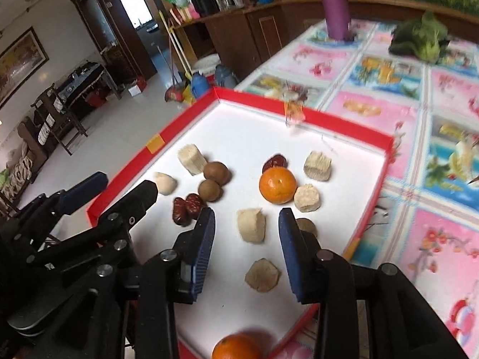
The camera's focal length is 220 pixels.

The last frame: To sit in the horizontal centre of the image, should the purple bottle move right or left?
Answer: Left
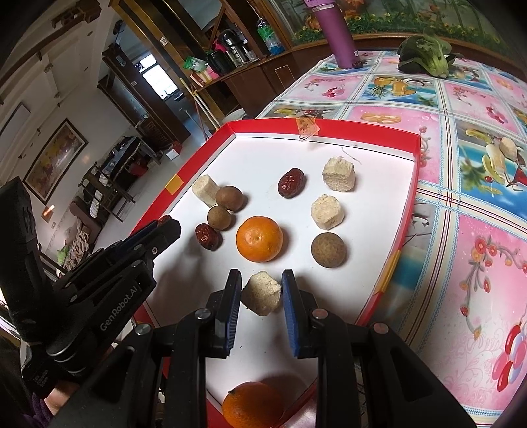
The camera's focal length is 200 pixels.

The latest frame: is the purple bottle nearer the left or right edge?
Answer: Right
